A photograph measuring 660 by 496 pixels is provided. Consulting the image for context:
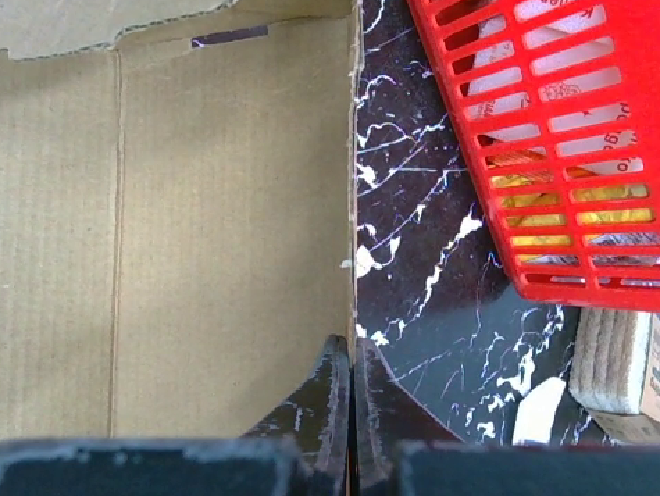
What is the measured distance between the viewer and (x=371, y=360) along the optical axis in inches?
4.77

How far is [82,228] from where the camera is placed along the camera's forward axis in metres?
0.198

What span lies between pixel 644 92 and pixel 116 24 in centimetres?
24.1

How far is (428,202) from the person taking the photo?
1.091 ft

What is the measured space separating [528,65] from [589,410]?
1.024 ft

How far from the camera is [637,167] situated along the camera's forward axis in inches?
11.23

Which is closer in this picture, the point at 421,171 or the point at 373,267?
the point at 373,267

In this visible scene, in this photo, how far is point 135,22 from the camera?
0.407 ft

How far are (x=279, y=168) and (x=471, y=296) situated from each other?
0.633ft

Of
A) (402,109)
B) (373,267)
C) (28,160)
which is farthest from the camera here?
(402,109)

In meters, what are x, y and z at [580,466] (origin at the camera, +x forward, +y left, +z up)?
(0.031, -0.015, -0.013)

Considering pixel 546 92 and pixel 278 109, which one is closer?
pixel 278 109

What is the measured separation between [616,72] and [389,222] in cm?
13.6

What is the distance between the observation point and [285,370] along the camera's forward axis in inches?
7.39

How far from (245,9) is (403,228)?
144 millimetres

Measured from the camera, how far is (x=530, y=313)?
40.7 centimetres

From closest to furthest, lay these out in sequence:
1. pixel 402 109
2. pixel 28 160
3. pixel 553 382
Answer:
pixel 28 160, pixel 402 109, pixel 553 382

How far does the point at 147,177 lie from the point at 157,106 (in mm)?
29

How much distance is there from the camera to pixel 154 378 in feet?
0.639

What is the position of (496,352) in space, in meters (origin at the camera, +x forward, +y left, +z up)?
(0.369, -0.116, -0.072)

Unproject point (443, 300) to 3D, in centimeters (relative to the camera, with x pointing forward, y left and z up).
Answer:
(33.2, -7.0, -3.3)

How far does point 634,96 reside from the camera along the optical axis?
263 mm

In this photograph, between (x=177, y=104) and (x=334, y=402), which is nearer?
(x=334, y=402)
